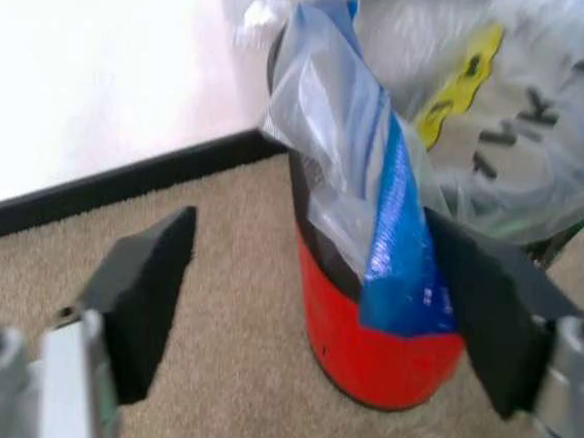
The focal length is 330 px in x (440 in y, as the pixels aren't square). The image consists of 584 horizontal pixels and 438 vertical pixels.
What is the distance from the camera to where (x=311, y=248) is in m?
0.28

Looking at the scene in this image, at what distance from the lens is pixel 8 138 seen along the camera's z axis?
0.46m

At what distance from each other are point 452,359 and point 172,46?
44.6 cm

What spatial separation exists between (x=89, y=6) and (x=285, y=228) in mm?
340

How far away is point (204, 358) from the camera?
0.41 m

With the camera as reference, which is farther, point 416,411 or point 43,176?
point 43,176

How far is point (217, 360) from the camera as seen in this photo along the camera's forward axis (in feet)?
1.35

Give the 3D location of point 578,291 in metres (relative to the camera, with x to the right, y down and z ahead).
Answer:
(0.364, 0.069, 0.437)

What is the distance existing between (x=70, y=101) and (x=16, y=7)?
0.10m

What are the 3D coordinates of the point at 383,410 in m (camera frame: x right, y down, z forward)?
(0.102, 0.160, 0.374)

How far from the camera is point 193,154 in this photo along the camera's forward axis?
0.55 m

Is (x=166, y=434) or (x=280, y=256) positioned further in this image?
(x=280, y=256)

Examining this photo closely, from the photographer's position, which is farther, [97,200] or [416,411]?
[97,200]

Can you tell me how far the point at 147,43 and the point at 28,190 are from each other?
0.27 metres

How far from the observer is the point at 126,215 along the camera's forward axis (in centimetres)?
54.3

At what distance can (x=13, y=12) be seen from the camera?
384 millimetres

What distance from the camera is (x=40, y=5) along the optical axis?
15.29 inches
